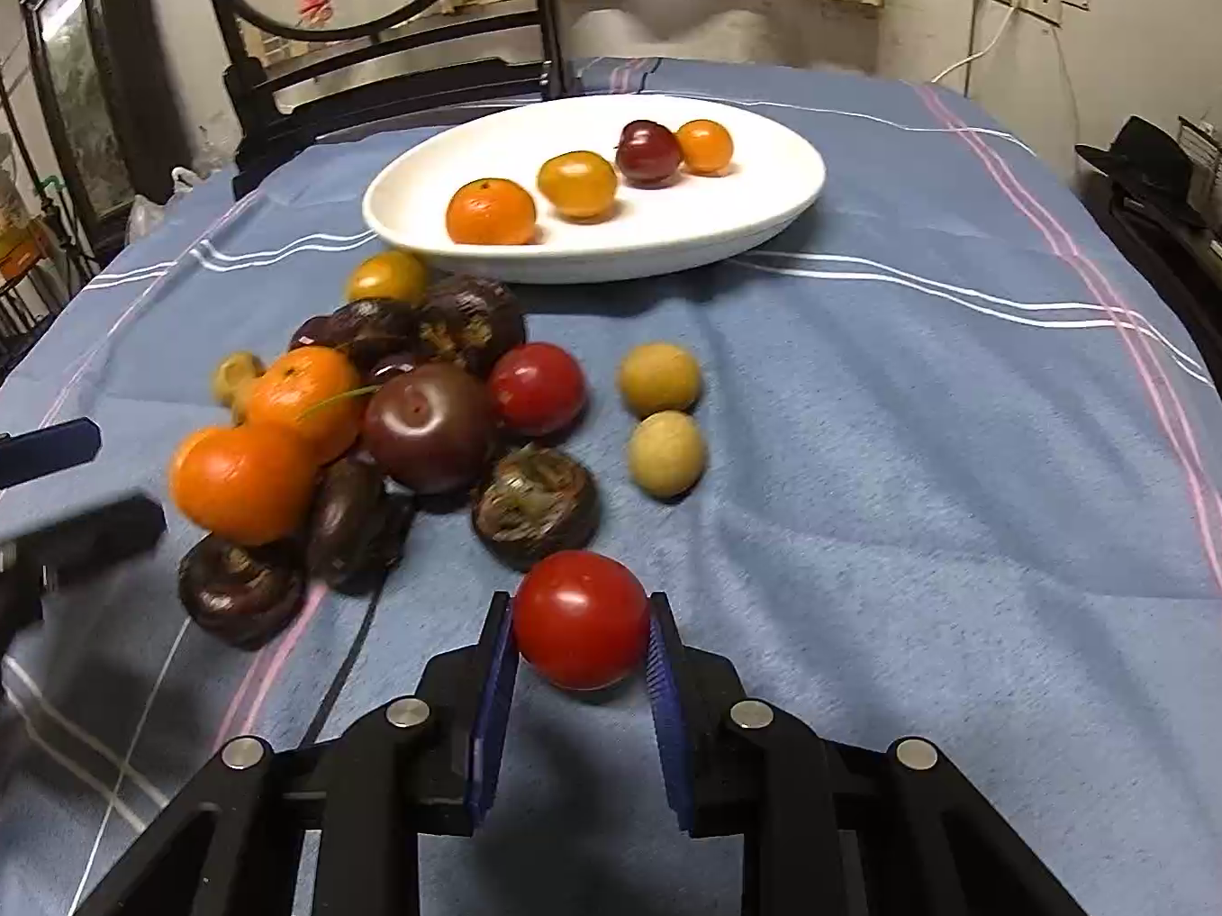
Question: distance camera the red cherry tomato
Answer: 10.4 cm

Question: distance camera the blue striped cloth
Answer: 16.2 cm

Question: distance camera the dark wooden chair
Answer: 42.7 cm

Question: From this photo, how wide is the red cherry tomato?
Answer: 2.7 cm

